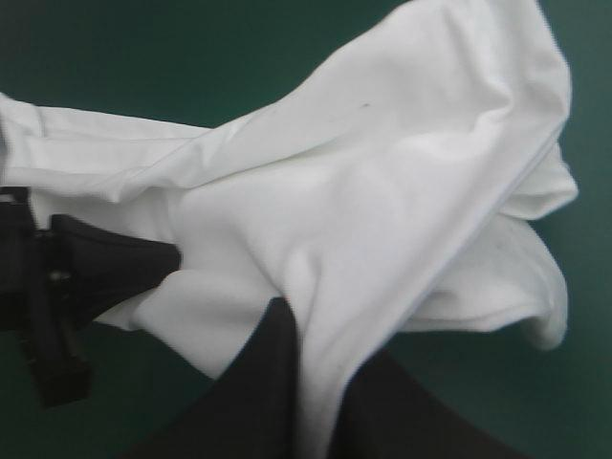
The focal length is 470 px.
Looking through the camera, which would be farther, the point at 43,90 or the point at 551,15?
the point at 43,90

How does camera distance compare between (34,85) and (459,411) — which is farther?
(34,85)

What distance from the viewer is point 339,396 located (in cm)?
8.6

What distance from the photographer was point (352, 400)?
0.247 feet

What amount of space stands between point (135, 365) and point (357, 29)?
0.881ft

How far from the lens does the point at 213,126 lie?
1.109 feet

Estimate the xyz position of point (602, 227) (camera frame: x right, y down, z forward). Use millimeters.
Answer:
(143, 10, 229)

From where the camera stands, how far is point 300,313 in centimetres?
11.2

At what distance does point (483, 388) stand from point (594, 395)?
4.8 centimetres

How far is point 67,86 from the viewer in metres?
0.408

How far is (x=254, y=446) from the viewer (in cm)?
6.1

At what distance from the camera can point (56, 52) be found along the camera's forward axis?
1.385 ft

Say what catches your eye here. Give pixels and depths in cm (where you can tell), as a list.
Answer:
- white T-shirt (383, 192)
- teal-green worktop (192, 57): 35.8 cm

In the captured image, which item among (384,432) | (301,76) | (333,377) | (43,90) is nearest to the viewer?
(384,432)

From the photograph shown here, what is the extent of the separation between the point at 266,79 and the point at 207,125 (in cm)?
5.4

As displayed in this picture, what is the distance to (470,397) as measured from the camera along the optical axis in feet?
0.780

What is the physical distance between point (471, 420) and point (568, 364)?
0.174 feet

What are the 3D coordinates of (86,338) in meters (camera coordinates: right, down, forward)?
(-0.158, 0.095, 0.345)
